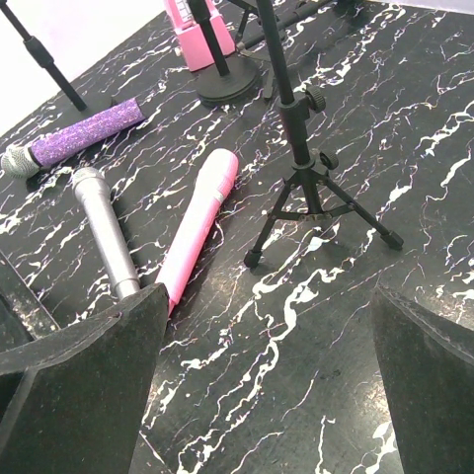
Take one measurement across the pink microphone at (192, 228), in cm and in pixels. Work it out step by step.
True size: about 3.3 cm
Edge pixels: (181, 223), (207, 235)
Apparent size = sqrt((207 - 181)^2 + (235 - 223)^2) = 29 px
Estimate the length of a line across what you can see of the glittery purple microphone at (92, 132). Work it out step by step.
True size: about 23.4 cm
Edge pixels: (3, 168), (142, 113)
Apparent size = sqrt((142 - 3)^2 + (168 - 113)^2) = 149 px
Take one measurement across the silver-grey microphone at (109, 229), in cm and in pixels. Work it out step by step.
True size: about 3.1 cm
Edge pixels: (94, 236), (119, 226)
Apparent size = sqrt((119 - 94)^2 + (236 - 226)^2) = 27 px
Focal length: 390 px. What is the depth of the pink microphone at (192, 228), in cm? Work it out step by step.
Distance from the camera = focal length * true size / apparent size = 390 * 3.3 / 29 = 44.4 cm
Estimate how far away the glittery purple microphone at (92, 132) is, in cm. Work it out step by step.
Distance from the camera = focal length * true size / apparent size = 390 * 23.4 / 149 = 61.2 cm
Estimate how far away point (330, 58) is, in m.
0.60
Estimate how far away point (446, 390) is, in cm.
8.4
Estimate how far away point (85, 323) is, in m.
0.10
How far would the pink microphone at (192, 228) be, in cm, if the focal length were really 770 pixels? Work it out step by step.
Distance from the camera = focal length * true size / apparent size = 770 * 3.3 / 29 = 87.6 cm
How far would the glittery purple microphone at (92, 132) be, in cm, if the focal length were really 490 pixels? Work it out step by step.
Distance from the camera = focal length * true size / apparent size = 490 * 23.4 / 149 = 77.0 cm
